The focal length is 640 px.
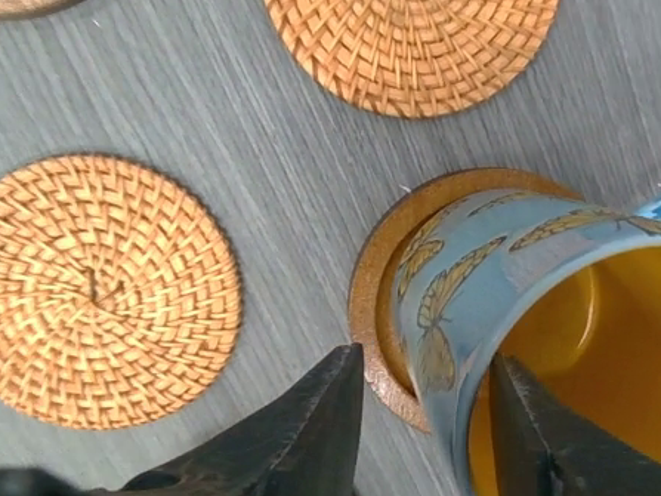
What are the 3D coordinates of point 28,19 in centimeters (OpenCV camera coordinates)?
(-9.6, -7.3, 22.9)

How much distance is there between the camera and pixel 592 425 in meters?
0.09

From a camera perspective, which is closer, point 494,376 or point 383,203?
point 494,376

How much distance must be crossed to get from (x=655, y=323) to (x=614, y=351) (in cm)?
3.0

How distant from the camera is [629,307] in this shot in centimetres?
20.5

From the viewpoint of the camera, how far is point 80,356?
0.24m

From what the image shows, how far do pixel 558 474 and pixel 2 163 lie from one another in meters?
0.22

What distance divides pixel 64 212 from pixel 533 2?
0.18 metres

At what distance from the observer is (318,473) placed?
0.10 metres

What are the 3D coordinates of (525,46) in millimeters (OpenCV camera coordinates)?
(71, -73, 228)

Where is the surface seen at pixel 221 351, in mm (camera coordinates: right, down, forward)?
(-39, 39, 244)

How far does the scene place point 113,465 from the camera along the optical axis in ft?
0.84

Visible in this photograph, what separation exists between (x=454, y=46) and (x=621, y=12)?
68mm

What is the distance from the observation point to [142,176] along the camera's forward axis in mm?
233

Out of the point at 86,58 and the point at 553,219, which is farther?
the point at 86,58

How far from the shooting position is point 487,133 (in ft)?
0.78

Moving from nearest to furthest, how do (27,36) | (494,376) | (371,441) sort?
1. (494,376)
2. (27,36)
3. (371,441)

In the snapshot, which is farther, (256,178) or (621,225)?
(256,178)

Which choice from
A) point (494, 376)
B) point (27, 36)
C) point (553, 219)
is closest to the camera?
point (494, 376)

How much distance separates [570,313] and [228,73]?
0.15m

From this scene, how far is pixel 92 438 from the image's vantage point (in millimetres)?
254

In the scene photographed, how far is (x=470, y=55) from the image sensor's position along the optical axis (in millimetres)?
228
